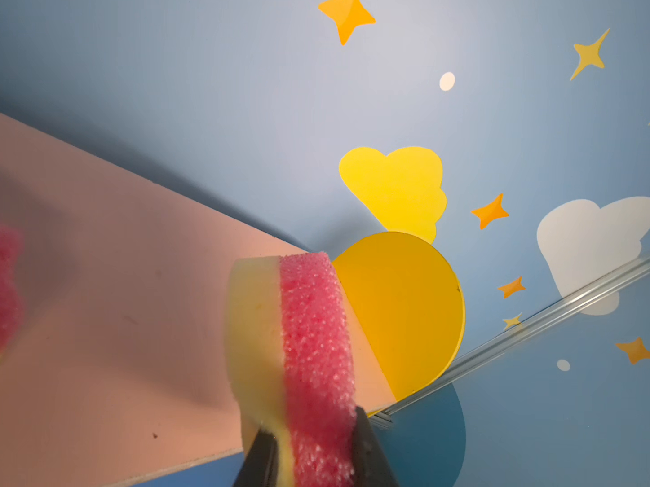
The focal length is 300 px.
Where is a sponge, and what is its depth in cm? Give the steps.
Position in the image: (288, 335)
Edges: (230, 380), (353, 369)
Span in the image = sqrt((353 - 230)^2 + (380 - 369)^2) = 123 px
Real span: about 3.6 cm
Depth = focal length * real span / span in the image = 300 * 3.6 / 123 = 8.8 cm
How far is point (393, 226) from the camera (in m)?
0.544
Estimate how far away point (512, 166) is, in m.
0.501
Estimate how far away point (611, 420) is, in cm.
65.8
